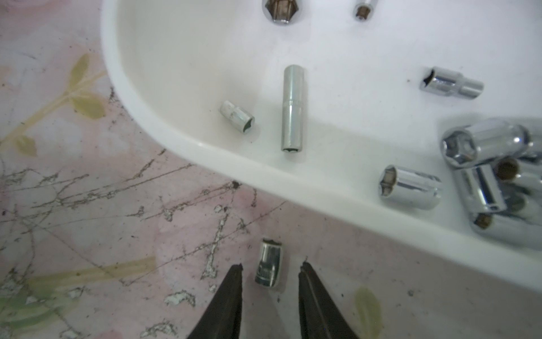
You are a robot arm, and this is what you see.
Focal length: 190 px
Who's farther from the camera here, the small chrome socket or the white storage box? small chrome socket
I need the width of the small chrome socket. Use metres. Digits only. 0.012
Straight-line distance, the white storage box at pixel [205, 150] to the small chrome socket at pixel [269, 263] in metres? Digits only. 0.072
